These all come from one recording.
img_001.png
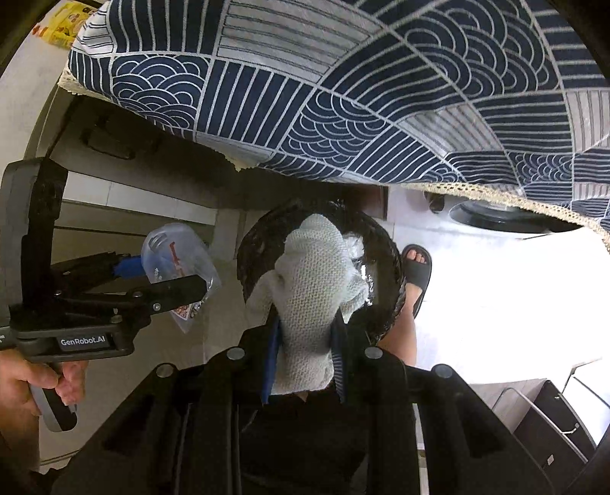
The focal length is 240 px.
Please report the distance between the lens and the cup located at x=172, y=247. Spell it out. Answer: Sixteen centimetres.
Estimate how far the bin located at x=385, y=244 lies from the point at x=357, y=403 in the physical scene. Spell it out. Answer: Twenty-eight centimetres.
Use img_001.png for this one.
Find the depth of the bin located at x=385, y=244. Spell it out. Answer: Thirty-two centimetres.
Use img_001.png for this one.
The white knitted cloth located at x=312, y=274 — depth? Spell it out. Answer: Twelve centimetres.
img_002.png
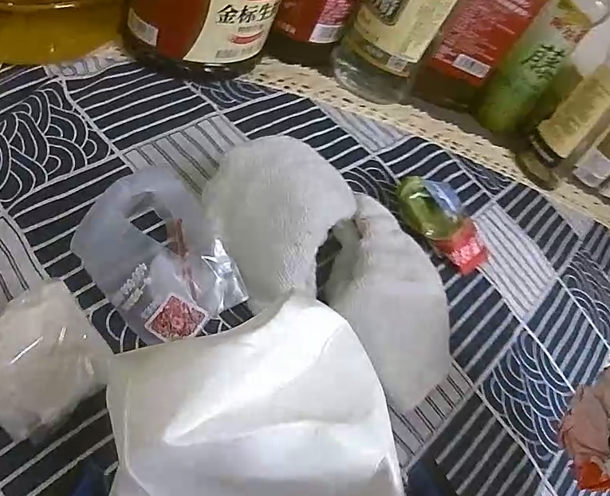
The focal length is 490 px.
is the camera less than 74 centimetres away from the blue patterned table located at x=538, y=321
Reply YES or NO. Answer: YES.
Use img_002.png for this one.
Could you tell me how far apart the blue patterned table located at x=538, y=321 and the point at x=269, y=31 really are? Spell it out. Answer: Twenty-seven centimetres.
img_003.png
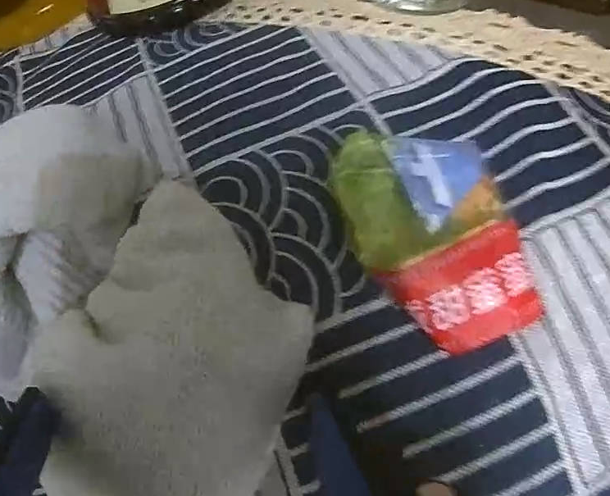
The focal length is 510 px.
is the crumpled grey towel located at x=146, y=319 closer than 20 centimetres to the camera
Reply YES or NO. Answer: YES.
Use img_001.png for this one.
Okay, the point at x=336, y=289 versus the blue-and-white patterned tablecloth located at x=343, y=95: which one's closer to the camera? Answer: The point at x=336, y=289.
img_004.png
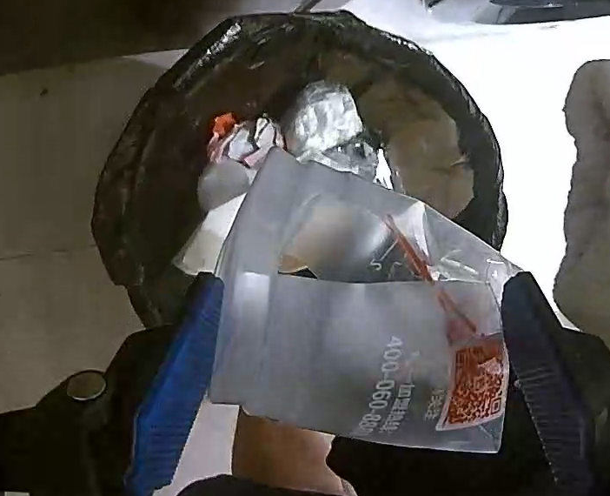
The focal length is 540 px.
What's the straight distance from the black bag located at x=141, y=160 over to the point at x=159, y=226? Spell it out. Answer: Five centimetres.
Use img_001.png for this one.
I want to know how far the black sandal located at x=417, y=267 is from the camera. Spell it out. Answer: Seventy-four centimetres.
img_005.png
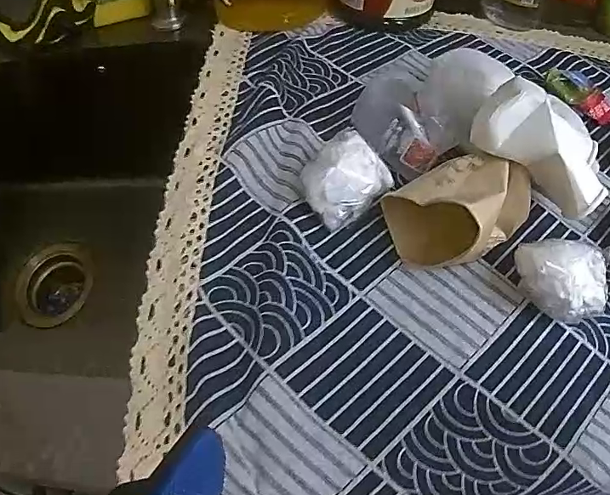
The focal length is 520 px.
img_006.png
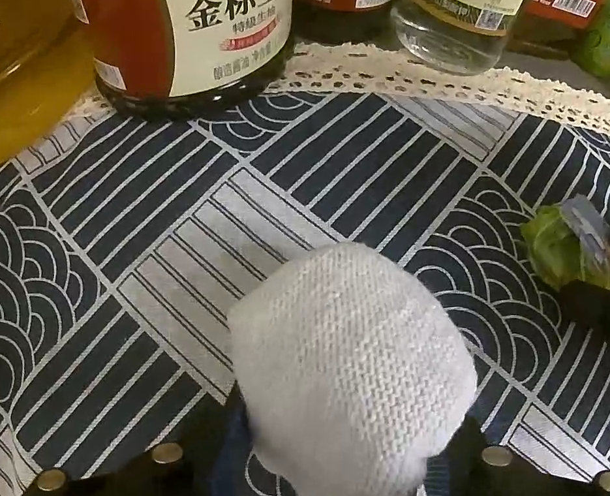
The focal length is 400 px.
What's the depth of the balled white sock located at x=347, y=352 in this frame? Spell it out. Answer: Nine centimetres.
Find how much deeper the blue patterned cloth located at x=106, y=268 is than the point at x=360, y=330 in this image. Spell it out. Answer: Six centimetres.
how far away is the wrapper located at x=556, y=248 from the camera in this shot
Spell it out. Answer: Fourteen centimetres.
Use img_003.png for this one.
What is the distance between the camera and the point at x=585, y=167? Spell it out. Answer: Sixteen centimetres.
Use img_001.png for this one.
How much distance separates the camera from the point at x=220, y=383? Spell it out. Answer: Six centimetres.
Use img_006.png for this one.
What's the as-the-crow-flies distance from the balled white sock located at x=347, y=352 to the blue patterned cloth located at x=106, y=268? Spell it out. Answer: Eleven centimetres.
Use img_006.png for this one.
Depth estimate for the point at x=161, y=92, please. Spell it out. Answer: Fifteen centimetres.
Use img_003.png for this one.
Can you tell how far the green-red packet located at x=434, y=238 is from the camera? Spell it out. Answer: Thirteen centimetres.
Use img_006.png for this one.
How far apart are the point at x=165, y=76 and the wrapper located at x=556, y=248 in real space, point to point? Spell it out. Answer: Seventeen centimetres.
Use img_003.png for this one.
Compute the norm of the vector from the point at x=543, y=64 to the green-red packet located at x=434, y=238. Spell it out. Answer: Eleven centimetres.
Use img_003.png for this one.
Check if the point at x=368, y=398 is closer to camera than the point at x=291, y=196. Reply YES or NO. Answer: YES.
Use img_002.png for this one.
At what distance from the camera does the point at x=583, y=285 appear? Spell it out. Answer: Thirty-six centimetres.
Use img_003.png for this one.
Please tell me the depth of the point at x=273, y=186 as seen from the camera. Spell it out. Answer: Eighteen centimetres.
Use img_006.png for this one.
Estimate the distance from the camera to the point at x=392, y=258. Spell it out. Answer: Fifteen centimetres.
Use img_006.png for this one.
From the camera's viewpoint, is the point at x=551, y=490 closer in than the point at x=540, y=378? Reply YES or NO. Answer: YES.
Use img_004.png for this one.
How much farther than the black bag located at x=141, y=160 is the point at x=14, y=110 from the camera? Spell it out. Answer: Forty-one centimetres.
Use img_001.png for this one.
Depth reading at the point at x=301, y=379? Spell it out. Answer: Eleven centimetres.
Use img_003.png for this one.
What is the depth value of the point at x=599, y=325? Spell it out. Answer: Thirteen centimetres.
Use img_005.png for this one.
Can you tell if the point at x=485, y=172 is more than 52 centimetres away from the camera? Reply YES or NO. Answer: NO.
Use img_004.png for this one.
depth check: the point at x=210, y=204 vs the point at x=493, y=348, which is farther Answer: The point at x=210, y=204.
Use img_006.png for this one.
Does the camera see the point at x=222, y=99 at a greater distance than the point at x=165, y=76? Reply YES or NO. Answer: YES.
